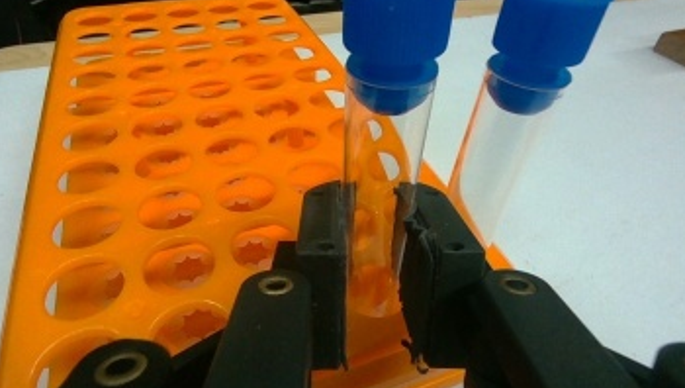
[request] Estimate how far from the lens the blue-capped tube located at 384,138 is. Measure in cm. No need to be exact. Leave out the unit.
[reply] 7
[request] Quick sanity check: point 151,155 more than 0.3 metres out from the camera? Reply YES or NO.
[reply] NO
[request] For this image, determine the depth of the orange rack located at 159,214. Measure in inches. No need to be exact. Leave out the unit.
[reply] 5
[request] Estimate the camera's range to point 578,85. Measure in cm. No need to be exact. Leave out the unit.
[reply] 30
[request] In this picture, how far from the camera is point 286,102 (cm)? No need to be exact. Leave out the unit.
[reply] 17
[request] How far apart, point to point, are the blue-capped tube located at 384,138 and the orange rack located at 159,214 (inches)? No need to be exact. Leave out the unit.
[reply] 3
